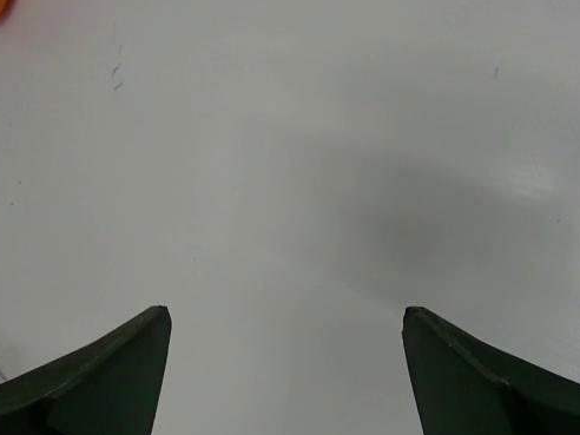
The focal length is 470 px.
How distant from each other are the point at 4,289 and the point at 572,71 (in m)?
0.679

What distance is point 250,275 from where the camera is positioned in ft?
1.351

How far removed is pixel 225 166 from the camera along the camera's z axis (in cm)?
41.9

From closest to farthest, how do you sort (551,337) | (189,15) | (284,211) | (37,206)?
(551,337) < (284,211) < (189,15) < (37,206)

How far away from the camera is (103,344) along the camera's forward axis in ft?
0.351

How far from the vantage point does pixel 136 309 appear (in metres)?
0.490

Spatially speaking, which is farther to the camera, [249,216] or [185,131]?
[185,131]

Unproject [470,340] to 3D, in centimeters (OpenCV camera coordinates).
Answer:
(4.4, 3.0, 10.9)

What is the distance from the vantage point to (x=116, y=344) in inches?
4.18

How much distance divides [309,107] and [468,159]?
13.0 centimetres

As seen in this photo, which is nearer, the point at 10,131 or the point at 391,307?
the point at 391,307

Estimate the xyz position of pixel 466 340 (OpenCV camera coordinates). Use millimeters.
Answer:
(42, 29, 109)

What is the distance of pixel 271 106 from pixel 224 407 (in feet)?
0.923

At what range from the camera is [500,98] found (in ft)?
0.996

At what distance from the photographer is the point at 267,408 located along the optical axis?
1.345ft

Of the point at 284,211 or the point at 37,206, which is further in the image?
the point at 37,206

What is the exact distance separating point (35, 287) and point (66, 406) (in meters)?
0.579

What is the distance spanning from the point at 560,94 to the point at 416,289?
0.511 ft

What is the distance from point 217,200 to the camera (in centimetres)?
42.5

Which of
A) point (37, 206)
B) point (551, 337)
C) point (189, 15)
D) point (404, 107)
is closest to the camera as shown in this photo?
point (551, 337)

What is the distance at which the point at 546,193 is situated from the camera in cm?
29.2

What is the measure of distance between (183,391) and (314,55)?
1.121 ft

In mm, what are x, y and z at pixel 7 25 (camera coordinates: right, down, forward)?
(-342, -232, 576)
